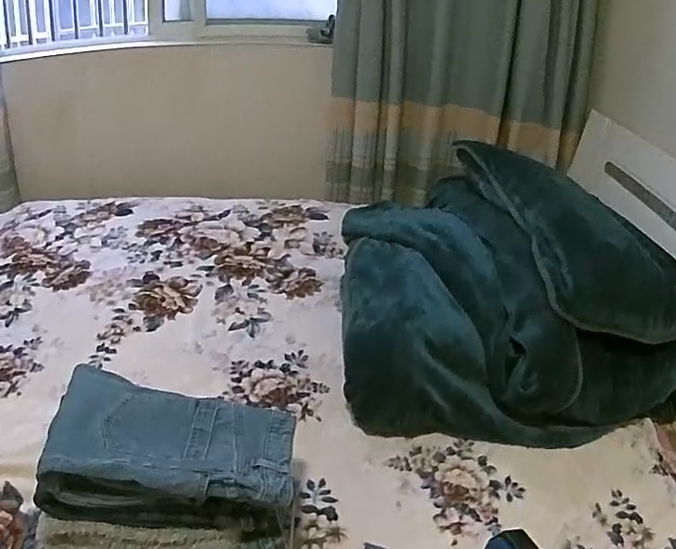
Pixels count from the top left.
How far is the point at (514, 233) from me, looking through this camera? Around 1.18m.
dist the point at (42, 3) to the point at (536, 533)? Approximately 2.30m.
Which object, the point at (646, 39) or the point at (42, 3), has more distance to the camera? It's the point at (42, 3).
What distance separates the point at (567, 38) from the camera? Estimated at 1.73m.
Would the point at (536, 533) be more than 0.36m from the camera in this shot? yes
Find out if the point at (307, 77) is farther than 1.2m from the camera yes
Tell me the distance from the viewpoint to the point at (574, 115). That's 1.88m.
